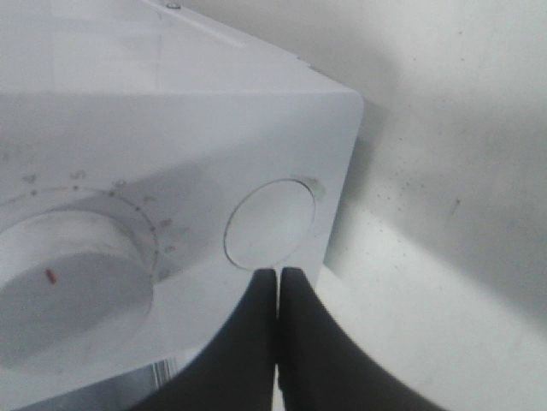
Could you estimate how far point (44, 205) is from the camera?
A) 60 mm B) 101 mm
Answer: B) 101 mm
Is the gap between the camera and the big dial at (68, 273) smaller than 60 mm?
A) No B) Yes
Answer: A) No
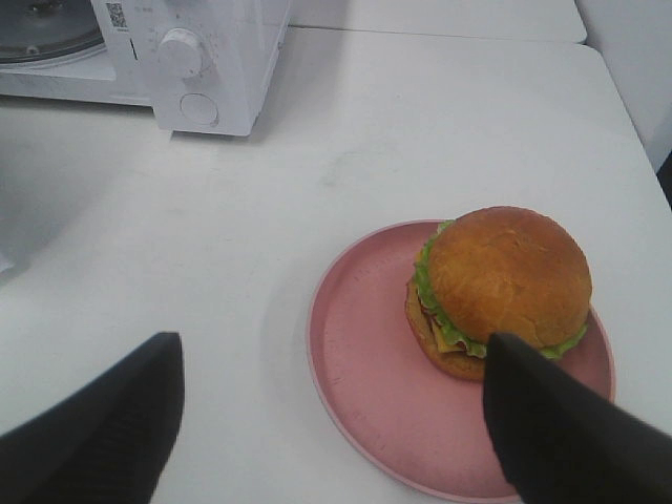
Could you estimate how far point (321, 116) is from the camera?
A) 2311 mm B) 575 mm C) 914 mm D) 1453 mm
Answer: B) 575 mm
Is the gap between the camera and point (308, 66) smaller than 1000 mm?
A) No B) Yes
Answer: B) Yes
